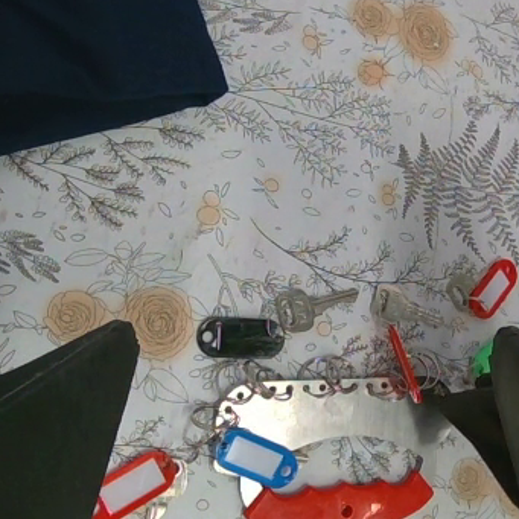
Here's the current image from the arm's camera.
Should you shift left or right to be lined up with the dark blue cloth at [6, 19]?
left
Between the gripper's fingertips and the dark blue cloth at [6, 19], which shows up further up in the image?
the dark blue cloth at [6, 19]
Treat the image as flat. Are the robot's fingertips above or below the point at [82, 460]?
above
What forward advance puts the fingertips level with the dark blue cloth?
17.9 cm
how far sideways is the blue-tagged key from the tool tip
left 3.6 cm
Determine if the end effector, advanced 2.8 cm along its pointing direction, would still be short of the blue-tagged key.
yes
